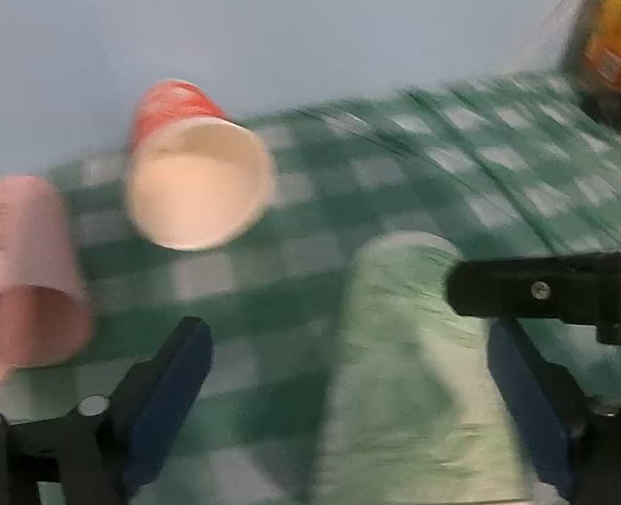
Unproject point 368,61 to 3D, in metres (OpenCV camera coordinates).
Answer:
(0.050, -0.170, 0.338)

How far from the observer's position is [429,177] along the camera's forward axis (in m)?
0.30

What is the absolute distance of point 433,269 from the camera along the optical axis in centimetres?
17.2

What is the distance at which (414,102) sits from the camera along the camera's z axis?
1.195 feet

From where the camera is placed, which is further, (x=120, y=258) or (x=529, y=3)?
(x=529, y=3)

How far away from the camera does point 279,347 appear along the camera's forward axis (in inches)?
8.78

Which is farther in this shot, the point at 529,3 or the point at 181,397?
the point at 529,3

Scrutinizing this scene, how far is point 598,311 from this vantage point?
0.08 meters

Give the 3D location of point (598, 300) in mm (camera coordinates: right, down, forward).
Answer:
(70, 14, 83)

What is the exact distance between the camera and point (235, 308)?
236mm

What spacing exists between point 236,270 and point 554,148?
30.4 cm

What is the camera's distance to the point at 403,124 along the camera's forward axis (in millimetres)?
342

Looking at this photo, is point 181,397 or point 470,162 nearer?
point 181,397

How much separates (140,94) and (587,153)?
40.6 centimetres

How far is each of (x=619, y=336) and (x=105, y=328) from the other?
24.4 cm

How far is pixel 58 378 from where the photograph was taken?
20.1cm

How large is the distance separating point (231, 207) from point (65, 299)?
0.406 feet

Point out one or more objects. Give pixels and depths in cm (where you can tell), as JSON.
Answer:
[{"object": "green cup", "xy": [410, 387]}, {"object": "bench", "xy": [484, 171], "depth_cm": 30.9}]
